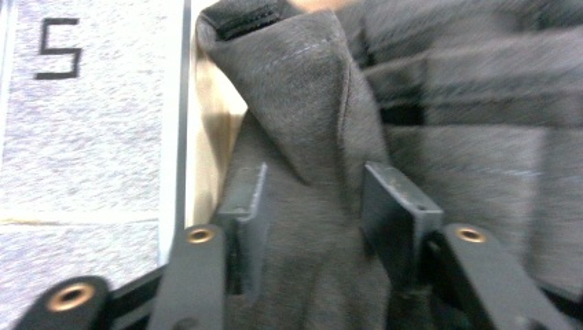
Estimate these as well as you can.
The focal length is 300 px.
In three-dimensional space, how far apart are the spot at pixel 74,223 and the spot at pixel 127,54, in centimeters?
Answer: It comes to 44.8 centimeters.
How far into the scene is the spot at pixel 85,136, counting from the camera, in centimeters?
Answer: It's about 73.8 centimeters away.
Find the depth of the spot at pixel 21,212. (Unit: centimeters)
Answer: Looks like 69.8 centimeters.
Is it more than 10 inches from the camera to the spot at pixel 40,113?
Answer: Yes.
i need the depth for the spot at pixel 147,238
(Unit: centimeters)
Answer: Estimated at 70.9 centimeters.
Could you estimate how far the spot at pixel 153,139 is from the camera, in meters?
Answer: That's 0.750 meters.
